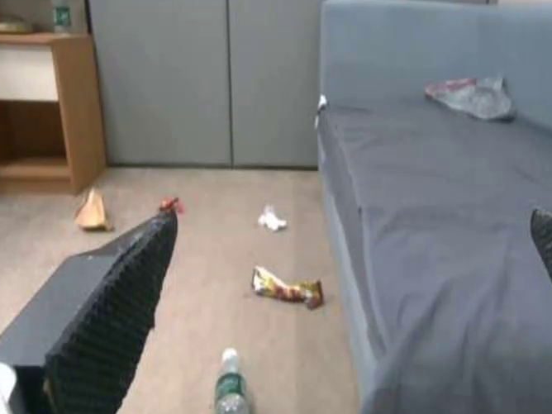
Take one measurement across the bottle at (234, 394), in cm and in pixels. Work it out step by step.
Physical span: about 5.7 cm
Opposite edges: (215, 394), (246, 394)
Span in pixels = 246 - 215 = 31 px
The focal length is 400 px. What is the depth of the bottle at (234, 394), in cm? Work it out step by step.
Distance = focal length * physical span / span in pixels = 400 * 5.7 / 31 = 73.5 cm
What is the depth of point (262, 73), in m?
1.787
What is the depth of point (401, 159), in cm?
89.8
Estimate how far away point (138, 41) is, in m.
1.697
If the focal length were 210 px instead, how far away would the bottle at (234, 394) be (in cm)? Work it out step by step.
Distance = focal length * physical span / span in pixels = 210 * 5.7 / 31 = 38.6 cm
